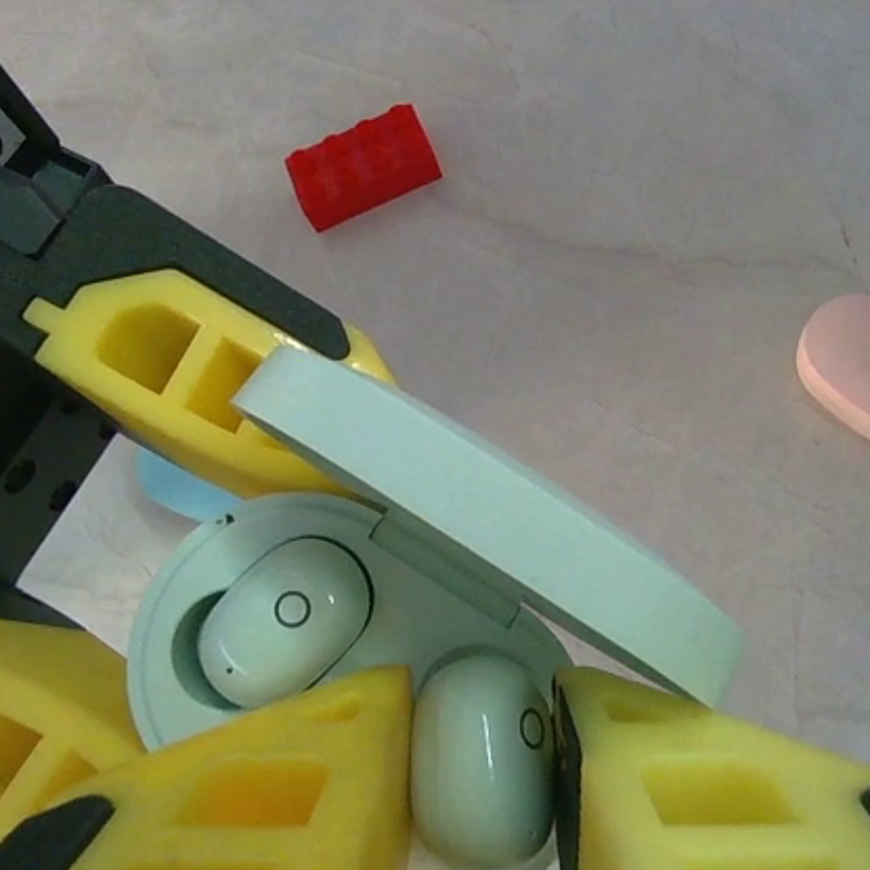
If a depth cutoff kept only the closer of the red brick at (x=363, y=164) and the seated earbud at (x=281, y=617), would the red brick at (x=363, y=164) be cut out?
yes
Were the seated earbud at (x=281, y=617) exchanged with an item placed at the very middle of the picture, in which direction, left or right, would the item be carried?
left
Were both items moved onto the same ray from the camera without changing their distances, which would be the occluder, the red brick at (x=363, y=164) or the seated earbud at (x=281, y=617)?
the seated earbud
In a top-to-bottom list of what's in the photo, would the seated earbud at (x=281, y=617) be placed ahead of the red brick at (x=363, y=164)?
no
